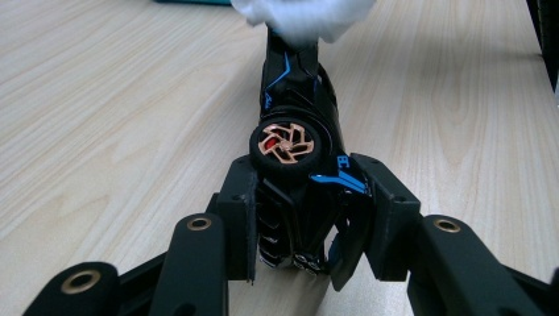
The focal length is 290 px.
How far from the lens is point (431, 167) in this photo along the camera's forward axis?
165mm

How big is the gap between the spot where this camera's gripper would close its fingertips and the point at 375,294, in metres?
0.06

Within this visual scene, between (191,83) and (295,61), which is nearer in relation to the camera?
(295,61)

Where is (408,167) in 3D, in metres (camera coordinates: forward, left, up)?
(0.165, -0.074, -0.006)

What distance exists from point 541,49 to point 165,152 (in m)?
0.32

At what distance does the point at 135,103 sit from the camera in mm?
193

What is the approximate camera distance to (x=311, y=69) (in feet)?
0.37

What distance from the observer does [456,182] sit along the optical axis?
0.16m

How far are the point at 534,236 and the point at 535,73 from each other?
15.9 cm

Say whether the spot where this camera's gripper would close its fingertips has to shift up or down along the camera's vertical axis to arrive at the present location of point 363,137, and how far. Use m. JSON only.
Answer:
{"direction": "up", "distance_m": 0.020}

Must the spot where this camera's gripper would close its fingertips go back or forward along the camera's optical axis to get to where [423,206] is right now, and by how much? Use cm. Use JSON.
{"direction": "forward", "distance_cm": 3.6}

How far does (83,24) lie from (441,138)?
30.8cm

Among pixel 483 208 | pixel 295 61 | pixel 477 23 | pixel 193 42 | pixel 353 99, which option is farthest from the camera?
pixel 477 23

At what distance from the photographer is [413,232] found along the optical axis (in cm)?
7.2

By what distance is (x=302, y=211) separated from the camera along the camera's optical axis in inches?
3.35

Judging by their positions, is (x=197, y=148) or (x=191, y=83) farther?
(x=191, y=83)

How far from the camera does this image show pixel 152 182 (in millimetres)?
154

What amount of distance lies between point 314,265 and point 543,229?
0.13 metres

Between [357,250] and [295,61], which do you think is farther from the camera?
[295,61]

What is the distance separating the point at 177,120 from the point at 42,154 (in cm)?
7.7

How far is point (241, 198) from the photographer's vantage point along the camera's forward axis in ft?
0.24

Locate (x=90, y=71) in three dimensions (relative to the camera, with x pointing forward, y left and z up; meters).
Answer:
(0.213, 0.142, 0.065)

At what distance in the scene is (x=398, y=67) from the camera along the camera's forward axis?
8.92 inches

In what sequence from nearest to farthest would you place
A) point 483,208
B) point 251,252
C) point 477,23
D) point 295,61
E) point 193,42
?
point 251,252
point 295,61
point 483,208
point 193,42
point 477,23

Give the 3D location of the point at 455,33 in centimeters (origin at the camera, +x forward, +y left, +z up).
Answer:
(26.4, -16.3, 11.6)

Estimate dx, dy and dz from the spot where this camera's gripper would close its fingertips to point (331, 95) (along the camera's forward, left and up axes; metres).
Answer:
(0.004, -0.012, 0.033)
